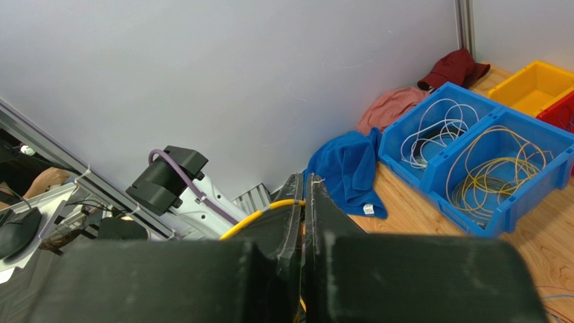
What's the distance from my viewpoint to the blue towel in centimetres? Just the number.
82.7
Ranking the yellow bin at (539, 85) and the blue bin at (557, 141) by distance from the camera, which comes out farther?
yellow bin
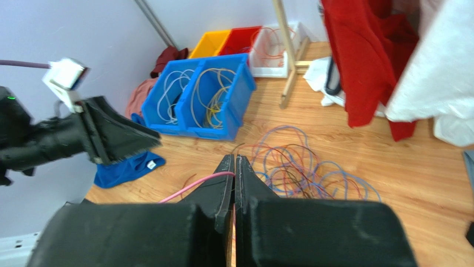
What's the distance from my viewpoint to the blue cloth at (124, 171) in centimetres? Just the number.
75.2
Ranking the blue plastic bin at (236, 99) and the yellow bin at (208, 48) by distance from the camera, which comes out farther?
yellow bin
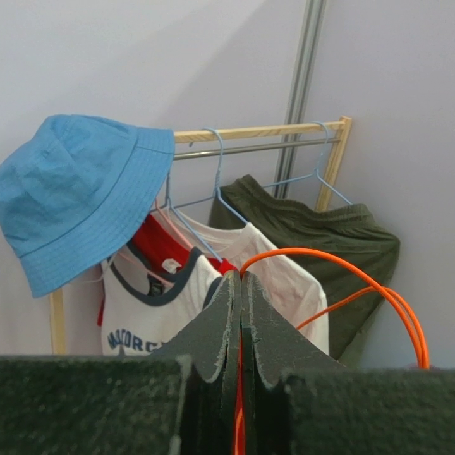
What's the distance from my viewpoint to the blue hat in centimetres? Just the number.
46.1
